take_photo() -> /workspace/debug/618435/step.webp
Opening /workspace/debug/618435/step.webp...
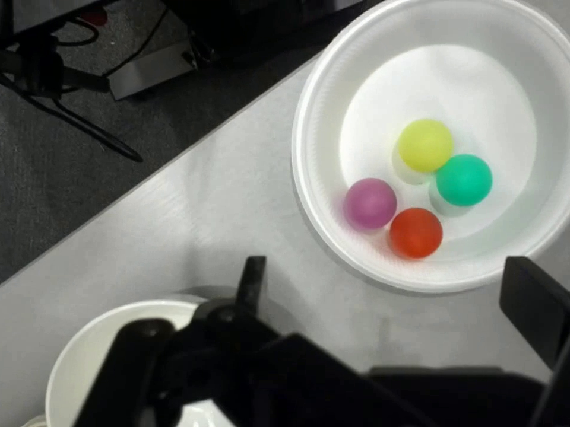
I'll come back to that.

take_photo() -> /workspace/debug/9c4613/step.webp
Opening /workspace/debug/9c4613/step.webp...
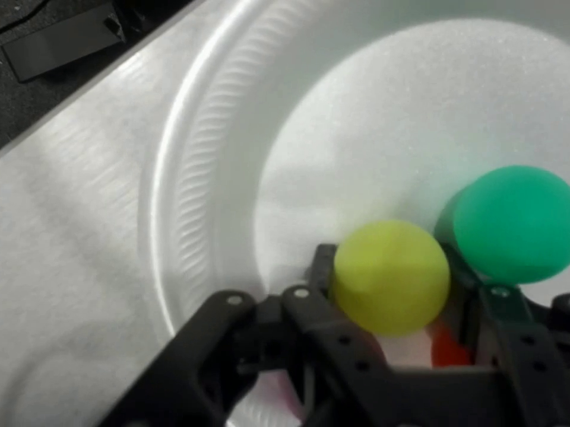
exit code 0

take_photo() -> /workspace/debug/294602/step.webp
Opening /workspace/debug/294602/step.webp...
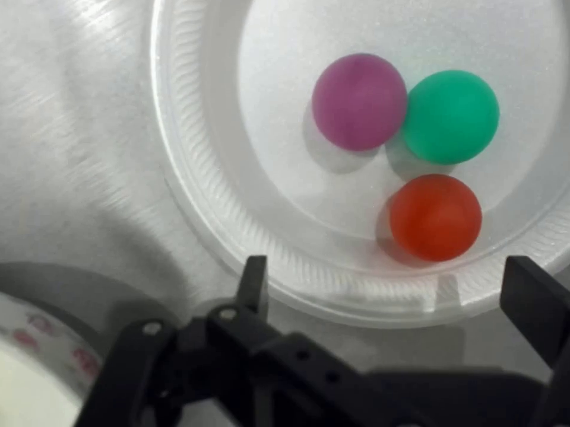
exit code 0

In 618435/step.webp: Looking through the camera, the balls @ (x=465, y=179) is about 0.316 meters away.
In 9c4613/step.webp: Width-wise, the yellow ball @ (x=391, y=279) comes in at 0.039 meters.
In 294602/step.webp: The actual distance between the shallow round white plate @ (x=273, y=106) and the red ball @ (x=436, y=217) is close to 0.088 meters.
